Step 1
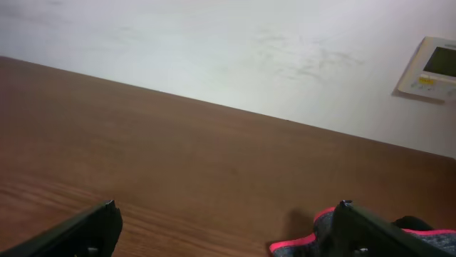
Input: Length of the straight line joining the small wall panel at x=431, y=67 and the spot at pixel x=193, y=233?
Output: around 61.0 cm
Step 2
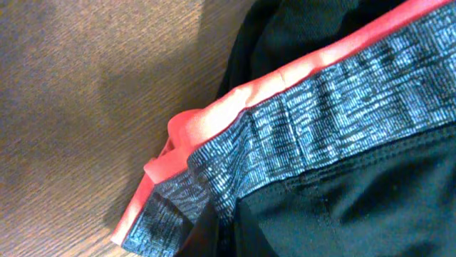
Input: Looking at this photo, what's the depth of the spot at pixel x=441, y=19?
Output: around 11.7 cm
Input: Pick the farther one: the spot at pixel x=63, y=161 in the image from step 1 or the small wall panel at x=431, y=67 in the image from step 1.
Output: the small wall panel at x=431, y=67 in the image from step 1
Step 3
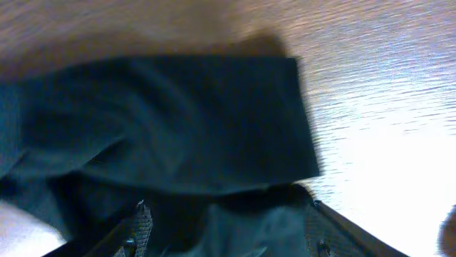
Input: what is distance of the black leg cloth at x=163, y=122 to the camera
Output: around 13.3 cm
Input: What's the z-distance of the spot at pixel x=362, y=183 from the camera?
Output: around 13.4 cm
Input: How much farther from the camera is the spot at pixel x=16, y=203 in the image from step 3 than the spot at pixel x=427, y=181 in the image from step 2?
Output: 2.5 cm
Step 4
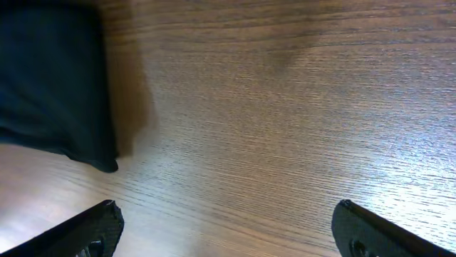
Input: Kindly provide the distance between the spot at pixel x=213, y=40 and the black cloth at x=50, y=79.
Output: around 16.7 cm
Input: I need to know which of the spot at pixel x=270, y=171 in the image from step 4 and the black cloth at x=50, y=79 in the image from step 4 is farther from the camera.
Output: the black cloth at x=50, y=79 in the image from step 4
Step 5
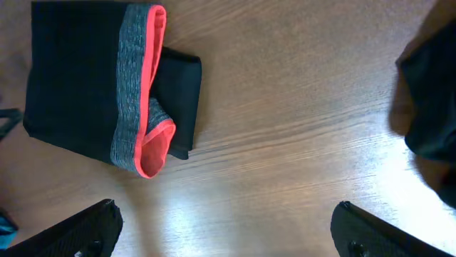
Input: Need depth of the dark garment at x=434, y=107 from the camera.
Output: around 24.6 cm
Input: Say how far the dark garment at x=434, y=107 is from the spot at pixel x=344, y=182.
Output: around 13.6 cm
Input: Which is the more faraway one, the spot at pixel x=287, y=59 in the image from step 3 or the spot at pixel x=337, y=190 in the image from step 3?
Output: the spot at pixel x=337, y=190 in the image from step 3
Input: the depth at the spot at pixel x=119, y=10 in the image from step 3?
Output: around 12.4 cm
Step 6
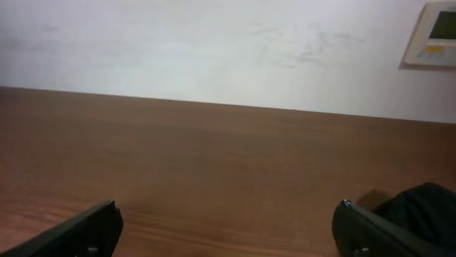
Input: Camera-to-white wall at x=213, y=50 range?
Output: around 56.7 cm
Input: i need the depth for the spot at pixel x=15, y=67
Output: around 66.0 cm
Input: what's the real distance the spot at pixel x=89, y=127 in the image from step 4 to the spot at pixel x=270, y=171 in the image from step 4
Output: around 17.5 cm
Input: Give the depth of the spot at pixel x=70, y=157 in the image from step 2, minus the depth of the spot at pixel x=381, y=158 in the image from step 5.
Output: -14.5 cm
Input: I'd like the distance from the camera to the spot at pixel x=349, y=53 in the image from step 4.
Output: around 12.6 cm
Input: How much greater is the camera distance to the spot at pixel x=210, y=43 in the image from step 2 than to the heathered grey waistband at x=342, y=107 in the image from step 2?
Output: around 2.0 cm
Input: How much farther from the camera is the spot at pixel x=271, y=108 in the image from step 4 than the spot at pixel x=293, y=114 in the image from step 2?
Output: 2.6 cm
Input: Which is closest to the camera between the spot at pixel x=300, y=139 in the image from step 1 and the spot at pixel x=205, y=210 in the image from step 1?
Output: the spot at pixel x=205, y=210 in the image from step 1
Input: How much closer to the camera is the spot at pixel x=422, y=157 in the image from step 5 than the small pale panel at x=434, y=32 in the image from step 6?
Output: 20.5 cm
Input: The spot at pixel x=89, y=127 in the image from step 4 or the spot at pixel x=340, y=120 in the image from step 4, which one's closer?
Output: the spot at pixel x=340, y=120 in the image from step 4
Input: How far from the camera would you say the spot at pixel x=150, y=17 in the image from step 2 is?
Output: around 14.7 cm
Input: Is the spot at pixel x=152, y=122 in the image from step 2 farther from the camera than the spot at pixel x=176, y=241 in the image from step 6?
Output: no
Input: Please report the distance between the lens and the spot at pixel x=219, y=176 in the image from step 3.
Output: around 13.5 cm
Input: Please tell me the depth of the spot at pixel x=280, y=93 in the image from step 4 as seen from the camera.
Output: around 15.0 cm
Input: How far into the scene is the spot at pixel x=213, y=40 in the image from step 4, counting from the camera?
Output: around 15.2 cm
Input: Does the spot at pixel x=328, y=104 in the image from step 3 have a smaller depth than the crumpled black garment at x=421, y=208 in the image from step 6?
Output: yes
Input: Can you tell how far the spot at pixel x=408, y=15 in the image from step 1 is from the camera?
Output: around 48.1 cm
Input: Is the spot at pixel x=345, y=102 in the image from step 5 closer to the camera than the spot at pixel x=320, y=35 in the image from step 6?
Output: yes
